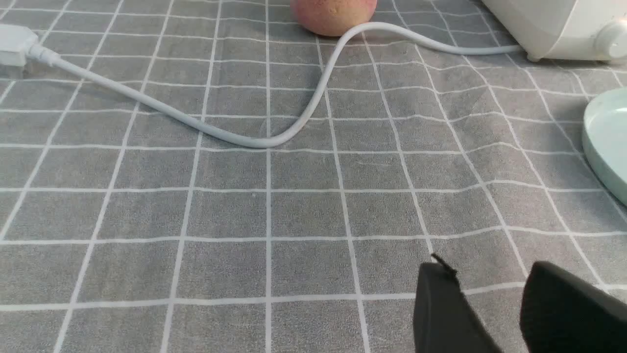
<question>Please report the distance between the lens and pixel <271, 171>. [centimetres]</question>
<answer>~29.4 cm</answer>
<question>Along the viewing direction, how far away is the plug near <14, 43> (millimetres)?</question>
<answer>~304 mm</answer>
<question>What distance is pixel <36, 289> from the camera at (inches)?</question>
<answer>~8.2 in</answer>
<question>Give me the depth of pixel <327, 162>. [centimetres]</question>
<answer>~31.2 cm</answer>
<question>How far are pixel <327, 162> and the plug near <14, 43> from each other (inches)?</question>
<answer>~9.0 in</answer>
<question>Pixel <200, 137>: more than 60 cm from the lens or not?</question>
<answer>no</answer>
